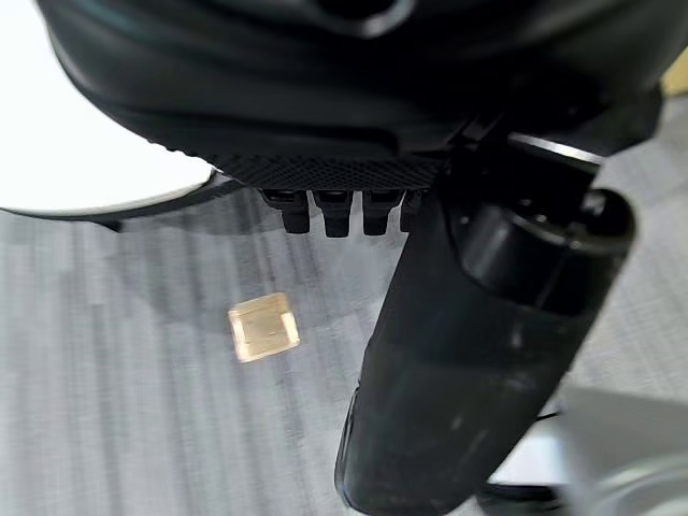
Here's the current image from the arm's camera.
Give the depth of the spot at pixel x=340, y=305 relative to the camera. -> 672 mm
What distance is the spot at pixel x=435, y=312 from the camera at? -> 54 mm
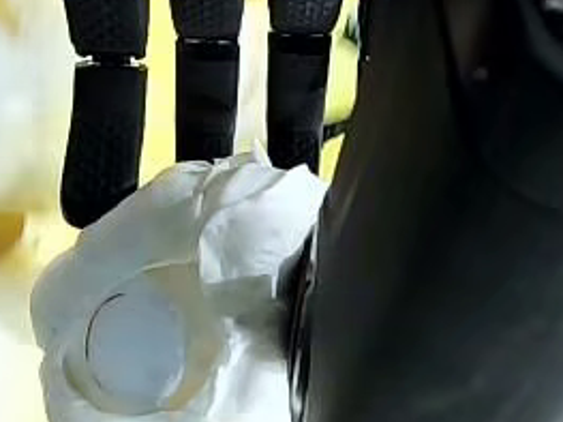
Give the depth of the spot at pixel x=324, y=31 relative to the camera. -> 155 mm
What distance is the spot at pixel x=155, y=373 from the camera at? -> 111 mm
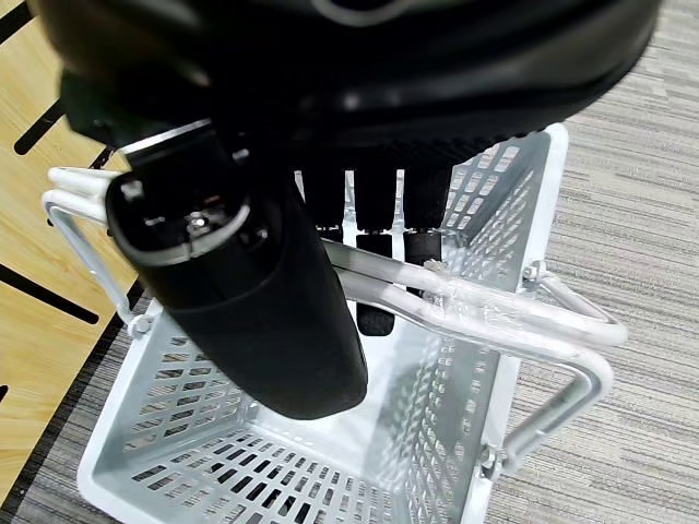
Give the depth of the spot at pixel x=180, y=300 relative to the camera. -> 60 mm
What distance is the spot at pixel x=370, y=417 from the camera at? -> 427 mm
